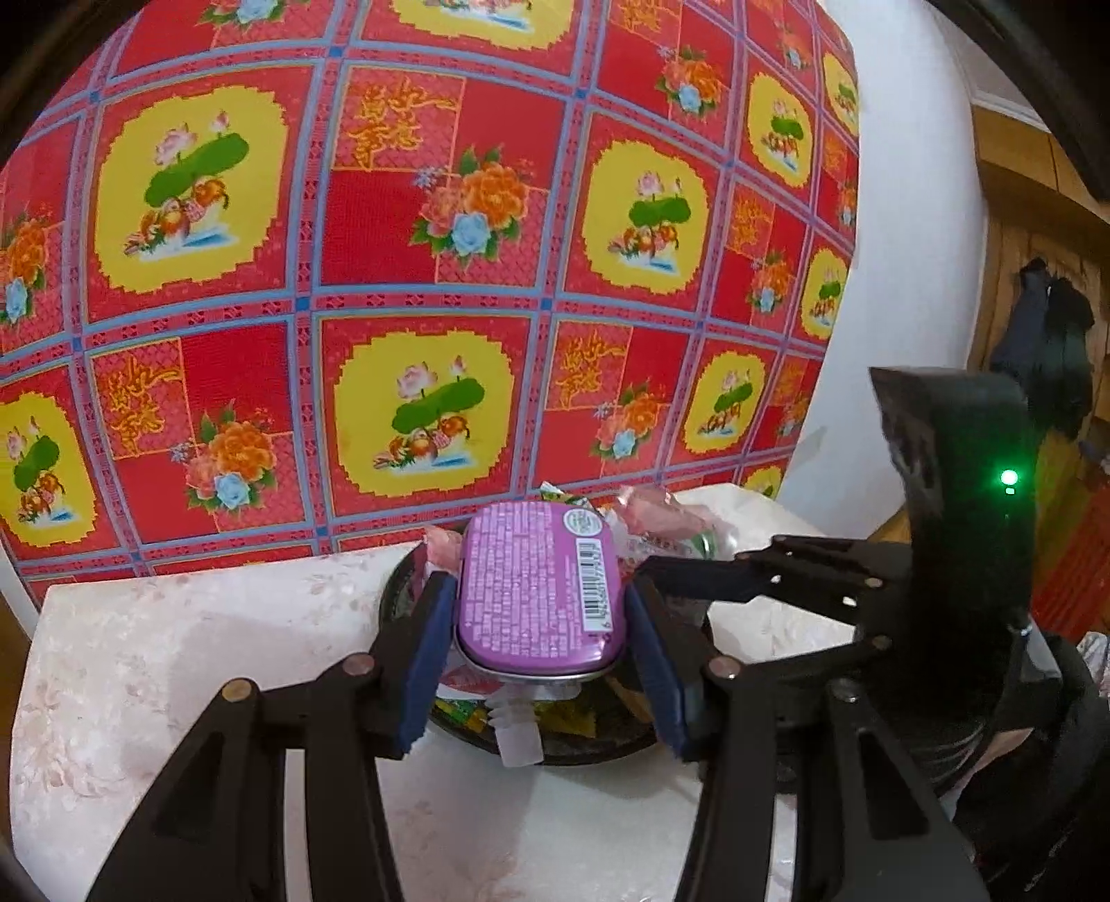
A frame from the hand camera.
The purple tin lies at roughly 11.0 centimetres from the camera.
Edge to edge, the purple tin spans 4.5 centimetres.
